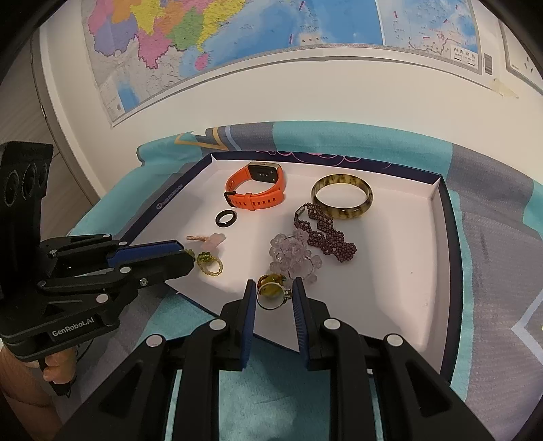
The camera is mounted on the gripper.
Is the spot at 321,361 further away from the camera than the spot at 199,289? Write 1 for yes and 0 for no.
Answer:
0
Compare the depth of the spot at 318,161 and the spot at 204,71. Which is farther?
Answer:
The spot at 204,71 is the more distant one.
The spot at 303,65 vs the spot at 276,322: is the first one nearer the camera? Write 1 for yes and 0 for no.
Answer:
0
